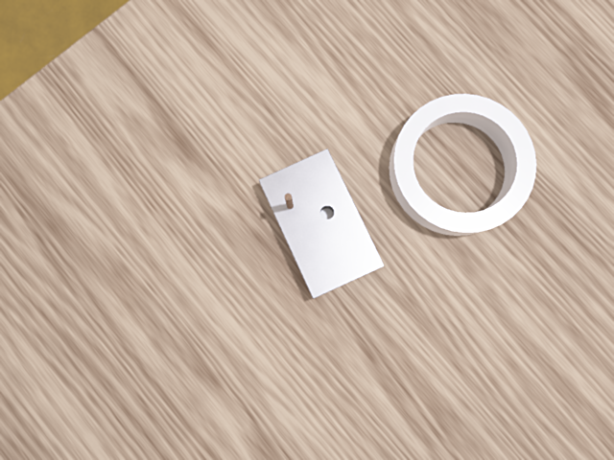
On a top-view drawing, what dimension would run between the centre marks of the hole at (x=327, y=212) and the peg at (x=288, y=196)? ~28 millimetres.
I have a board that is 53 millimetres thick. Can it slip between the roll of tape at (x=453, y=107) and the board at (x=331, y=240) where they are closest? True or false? False.
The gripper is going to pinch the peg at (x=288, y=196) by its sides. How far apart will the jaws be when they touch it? ~5 millimetres.
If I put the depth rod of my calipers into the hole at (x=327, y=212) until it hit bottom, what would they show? ~14 millimetres.
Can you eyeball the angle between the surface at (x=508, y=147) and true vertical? ~1°.
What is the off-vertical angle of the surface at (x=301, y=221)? ~90°.
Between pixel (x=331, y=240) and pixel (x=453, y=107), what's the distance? ~133 millimetres.
